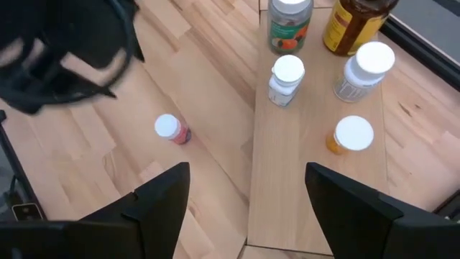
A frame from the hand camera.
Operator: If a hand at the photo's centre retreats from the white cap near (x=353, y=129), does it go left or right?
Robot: Left.
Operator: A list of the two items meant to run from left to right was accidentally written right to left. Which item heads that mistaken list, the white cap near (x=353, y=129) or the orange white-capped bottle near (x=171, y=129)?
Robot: The white cap.
